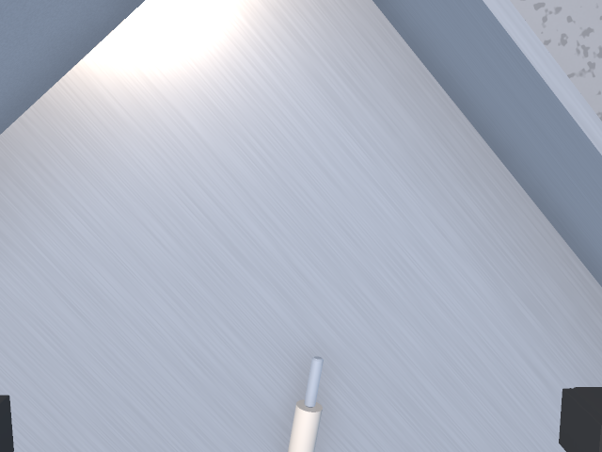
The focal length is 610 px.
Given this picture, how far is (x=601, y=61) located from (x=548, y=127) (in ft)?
0.26

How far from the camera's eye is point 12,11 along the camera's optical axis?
0.459 feet

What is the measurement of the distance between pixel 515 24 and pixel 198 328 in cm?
14.3

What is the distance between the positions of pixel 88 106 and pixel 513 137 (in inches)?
5.30

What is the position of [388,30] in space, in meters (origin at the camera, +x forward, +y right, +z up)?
(0.200, 0.029, 0.064)

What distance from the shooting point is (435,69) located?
0.19 m

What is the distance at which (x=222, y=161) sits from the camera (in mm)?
206

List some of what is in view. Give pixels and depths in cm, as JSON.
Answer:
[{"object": "plug", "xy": [308, 413], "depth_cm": 21.2}]

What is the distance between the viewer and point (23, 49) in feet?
0.53

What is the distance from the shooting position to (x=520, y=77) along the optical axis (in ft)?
0.45

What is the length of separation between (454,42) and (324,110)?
0.06 meters

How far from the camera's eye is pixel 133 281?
0.698 ft

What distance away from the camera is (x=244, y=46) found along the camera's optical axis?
0.658ft

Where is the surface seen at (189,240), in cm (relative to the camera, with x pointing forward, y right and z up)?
(21.1, -3.8, -0.5)

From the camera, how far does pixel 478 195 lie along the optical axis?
21.0 centimetres
